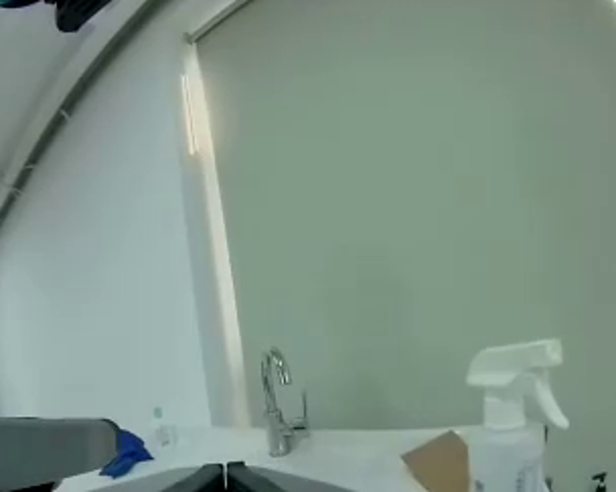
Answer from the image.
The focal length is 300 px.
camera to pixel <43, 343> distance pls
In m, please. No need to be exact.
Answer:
About 1.31 m
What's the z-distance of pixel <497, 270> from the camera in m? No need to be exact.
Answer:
About 0.73 m
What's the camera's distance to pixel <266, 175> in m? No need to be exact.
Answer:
About 1.06 m
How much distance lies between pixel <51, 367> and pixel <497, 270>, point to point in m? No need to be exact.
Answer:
About 2.10 m
